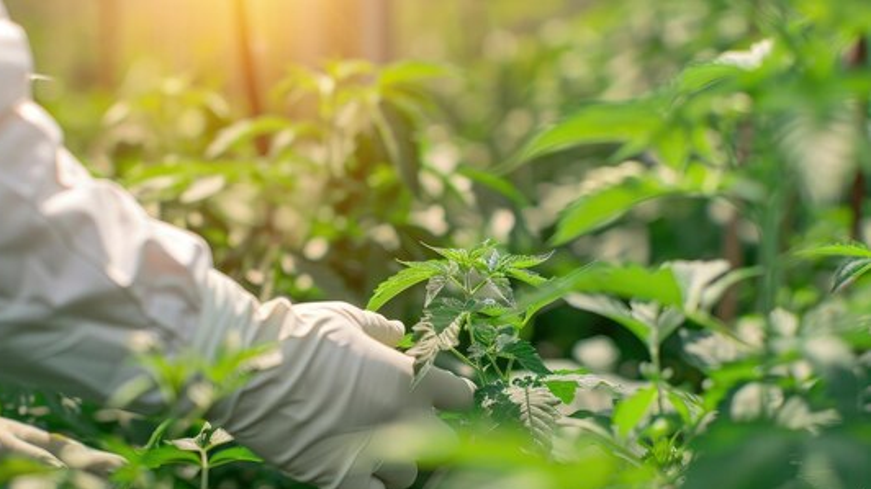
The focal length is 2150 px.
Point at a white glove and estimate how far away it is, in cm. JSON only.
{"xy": [323, 390], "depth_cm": 146.7}
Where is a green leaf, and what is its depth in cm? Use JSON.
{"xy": [596, 128], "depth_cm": 137.6}
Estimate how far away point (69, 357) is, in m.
1.39
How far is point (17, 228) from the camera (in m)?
1.35
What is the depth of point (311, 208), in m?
2.17
